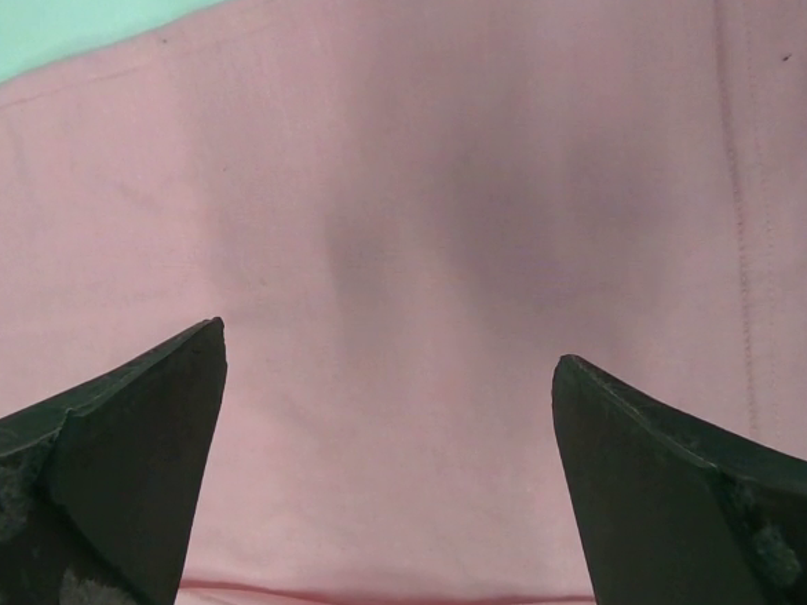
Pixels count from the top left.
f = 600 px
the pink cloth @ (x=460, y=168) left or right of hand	Right
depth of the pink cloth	18.8 centimetres
